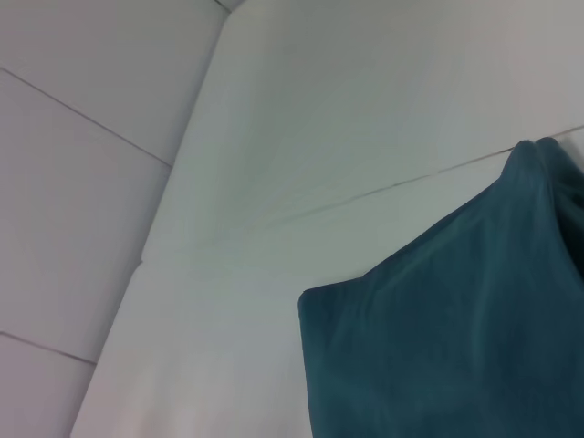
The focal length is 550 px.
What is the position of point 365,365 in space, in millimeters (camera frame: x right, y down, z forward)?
(55, 118, 452)

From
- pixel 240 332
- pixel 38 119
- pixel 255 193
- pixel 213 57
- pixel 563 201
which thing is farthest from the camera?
pixel 213 57

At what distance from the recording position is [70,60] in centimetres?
97.9

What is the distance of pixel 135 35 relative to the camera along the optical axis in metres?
1.063

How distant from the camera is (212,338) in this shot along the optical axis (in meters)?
0.661

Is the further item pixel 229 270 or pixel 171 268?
pixel 171 268

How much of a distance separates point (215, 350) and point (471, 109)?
0.383 m

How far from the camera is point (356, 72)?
680mm

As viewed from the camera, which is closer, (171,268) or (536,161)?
(536,161)

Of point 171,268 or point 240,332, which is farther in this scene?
point 171,268

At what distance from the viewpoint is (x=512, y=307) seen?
0.375m

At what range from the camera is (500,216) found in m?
0.415

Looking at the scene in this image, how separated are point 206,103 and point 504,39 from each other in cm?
67.8

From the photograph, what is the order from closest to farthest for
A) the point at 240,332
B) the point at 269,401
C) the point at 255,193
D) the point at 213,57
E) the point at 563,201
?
the point at 563,201 → the point at 269,401 → the point at 240,332 → the point at 255,193 → the point at 213,57

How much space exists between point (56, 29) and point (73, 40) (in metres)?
0.032

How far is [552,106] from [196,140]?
708mm

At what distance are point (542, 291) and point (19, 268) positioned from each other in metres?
0.785

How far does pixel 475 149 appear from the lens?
46.6 centimetres

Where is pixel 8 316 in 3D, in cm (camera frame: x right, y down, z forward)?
(-44.2, 14.6, 85.4)

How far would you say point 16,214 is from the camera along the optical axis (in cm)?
88.4

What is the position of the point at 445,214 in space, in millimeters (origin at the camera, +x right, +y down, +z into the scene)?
(122, -5, 458)

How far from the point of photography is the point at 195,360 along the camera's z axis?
0.668 metres

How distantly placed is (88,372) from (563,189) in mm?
796
